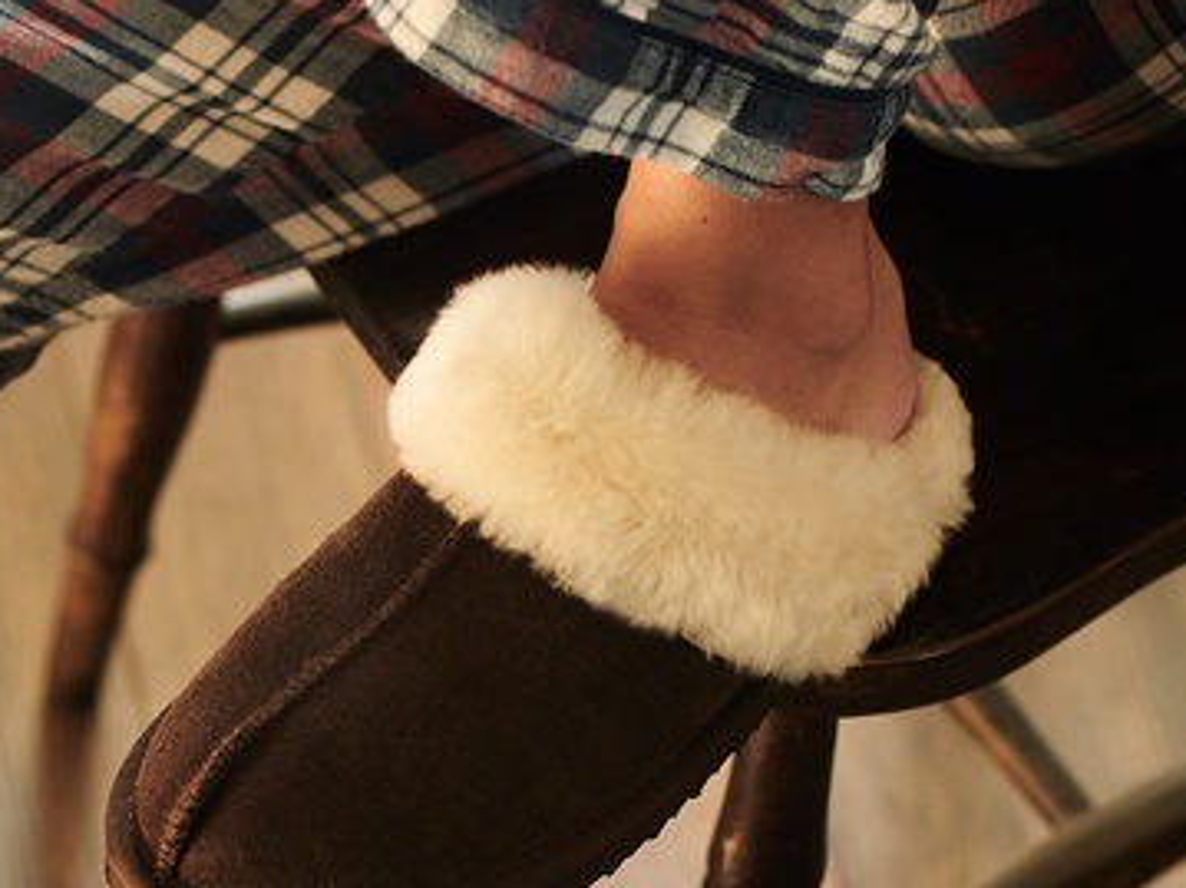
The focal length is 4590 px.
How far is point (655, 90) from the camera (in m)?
1.204
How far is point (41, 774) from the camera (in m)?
1.952
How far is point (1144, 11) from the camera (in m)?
1.335
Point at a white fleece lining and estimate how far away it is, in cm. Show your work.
Position in the image: (672, 480)
Edges: (407, 374), (923, 579)
Apparent size = √((923 − 407)² + (579 − 374)²) = 555 px
Physical size ≈ 15.4 cm
Distance = focal length × physical size / apparent size = 4590 × 15.4 / 555 = 127.4 cm
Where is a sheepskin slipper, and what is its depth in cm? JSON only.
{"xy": [513, 645], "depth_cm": 127.4}
